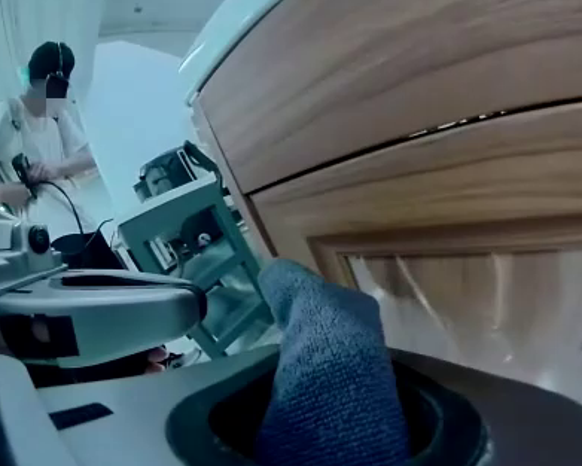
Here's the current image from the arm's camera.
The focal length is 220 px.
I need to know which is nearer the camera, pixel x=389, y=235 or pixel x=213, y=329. pixel x=389, y=235
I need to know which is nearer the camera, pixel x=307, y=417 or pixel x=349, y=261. pixel x=307, y=417
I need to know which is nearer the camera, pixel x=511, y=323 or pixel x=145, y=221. pixel x=511, y=323
